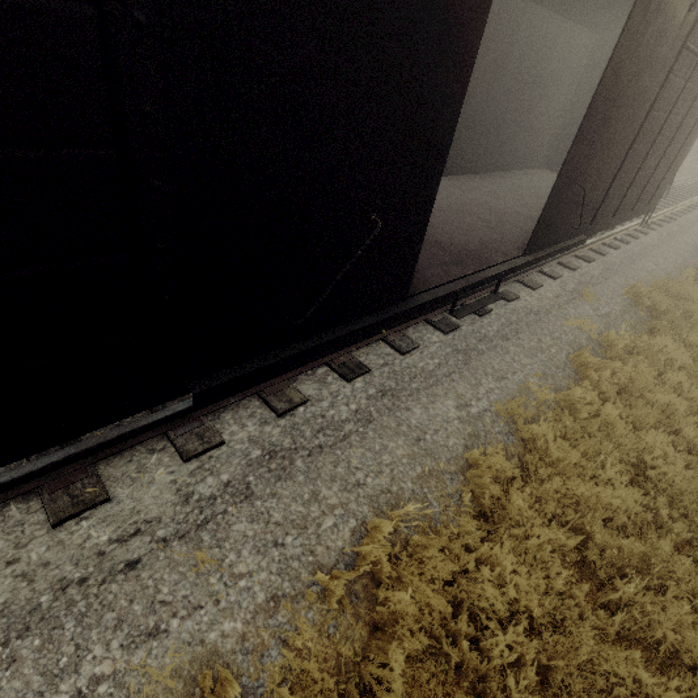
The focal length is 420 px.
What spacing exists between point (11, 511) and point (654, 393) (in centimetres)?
802

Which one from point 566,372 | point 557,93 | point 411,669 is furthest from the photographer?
point 557,93

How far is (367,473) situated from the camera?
14.2 feet

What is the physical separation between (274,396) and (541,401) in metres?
3.84

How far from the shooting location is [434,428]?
5003mm

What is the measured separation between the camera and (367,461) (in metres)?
4.45

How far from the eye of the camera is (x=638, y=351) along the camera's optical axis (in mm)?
7970

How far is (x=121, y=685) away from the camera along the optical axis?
272 centimetres

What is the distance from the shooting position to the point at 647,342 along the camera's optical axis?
792cm

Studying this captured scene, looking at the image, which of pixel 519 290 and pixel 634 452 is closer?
pixel 634 452

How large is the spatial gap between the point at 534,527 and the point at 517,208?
642 cm

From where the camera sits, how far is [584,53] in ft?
35.5

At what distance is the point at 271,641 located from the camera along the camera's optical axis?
315 cm

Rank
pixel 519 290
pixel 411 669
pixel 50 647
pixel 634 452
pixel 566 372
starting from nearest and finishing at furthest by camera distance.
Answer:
pixel 50 647
pixel 411 669
pixel 634 452
pixel 566 372
pixel 519 290

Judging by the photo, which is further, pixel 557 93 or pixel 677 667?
pixel 557 93

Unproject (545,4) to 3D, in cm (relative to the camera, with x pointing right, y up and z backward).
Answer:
(406, 711, -851)

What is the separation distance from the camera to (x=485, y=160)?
1030cm

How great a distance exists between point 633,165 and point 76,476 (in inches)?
379

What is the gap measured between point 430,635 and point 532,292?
261 inches

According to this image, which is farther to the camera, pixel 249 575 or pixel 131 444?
pixel 131 444

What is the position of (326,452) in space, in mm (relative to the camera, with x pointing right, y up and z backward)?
(-235, -1100, -4464)

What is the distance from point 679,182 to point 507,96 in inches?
811

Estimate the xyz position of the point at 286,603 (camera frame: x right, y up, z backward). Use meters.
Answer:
(-0.49, -1.99, -3.32)
